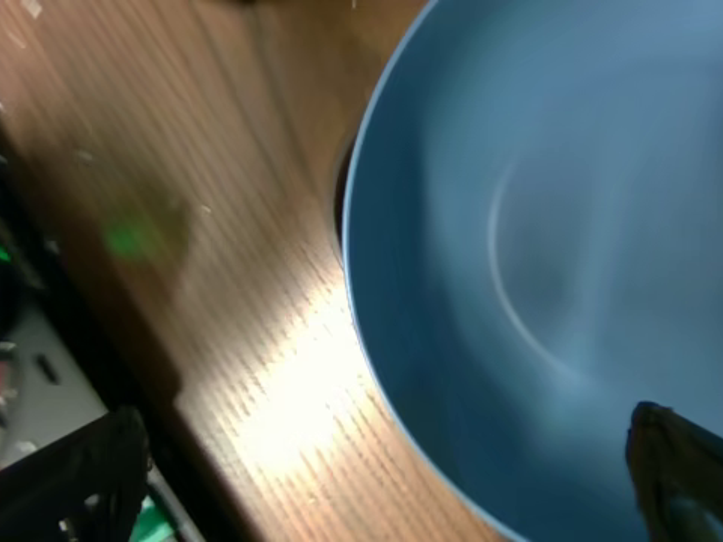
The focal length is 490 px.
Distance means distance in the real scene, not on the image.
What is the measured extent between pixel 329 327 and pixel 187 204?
0.09 m

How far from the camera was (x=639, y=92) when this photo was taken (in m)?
0.17

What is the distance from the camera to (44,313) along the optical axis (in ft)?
0.71

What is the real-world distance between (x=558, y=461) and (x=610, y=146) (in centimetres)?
11.6

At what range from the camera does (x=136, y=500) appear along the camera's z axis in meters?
0.10

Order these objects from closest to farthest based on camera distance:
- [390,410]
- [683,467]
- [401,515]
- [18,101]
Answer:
[683,467], [390,410], [401,515], [18,101]

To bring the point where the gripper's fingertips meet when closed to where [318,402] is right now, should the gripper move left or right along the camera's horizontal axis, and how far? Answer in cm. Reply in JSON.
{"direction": "left", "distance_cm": 2.1}

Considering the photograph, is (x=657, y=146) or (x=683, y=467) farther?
(x=657, y=146)

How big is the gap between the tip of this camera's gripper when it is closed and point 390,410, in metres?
0.06

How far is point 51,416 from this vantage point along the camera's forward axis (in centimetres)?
22.0

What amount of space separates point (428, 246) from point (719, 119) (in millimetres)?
107

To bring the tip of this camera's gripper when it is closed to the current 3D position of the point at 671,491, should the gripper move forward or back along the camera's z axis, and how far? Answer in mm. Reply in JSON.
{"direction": "back", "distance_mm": 17}

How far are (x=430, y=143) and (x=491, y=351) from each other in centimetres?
8.2

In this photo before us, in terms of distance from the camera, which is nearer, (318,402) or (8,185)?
(318,402)

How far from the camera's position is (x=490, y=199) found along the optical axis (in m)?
0.18

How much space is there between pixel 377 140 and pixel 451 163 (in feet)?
0.14

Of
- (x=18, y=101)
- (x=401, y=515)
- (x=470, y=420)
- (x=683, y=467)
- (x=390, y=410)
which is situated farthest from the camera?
(x=18, y=101)

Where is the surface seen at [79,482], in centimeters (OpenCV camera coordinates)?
(-4.6, 3.4, 8.0)

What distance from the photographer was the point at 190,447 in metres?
0.24

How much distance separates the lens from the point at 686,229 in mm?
166

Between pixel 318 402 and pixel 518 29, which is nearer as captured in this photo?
pixel 518 29

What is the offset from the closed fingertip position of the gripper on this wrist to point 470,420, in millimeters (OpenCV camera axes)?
(36, 19, 79)

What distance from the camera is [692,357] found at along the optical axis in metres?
0.17

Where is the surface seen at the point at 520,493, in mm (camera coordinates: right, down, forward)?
(53, 74, 161)

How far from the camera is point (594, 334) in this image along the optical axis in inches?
7.04

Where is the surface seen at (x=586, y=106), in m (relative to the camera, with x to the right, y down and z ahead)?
(0.080, -0.059, 0.170)

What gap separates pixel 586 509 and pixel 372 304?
10.4cm
